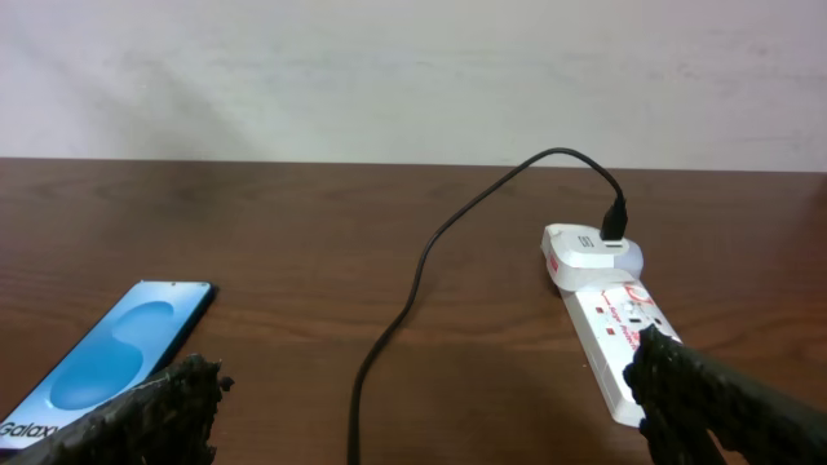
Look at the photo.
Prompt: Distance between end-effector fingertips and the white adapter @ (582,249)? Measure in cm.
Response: 28.5 cm.

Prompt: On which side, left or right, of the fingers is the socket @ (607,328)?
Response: Right.

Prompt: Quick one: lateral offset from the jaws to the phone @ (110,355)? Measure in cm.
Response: Left: 21.8 cm.

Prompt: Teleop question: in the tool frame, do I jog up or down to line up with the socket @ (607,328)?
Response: Down.

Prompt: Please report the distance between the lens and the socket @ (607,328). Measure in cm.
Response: 30.1 cm.

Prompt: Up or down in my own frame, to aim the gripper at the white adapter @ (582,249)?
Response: Down.

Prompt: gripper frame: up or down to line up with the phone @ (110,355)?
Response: Down.

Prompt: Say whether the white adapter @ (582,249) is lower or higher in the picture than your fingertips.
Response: Higher.

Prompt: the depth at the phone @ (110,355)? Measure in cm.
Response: 30.1 cm.

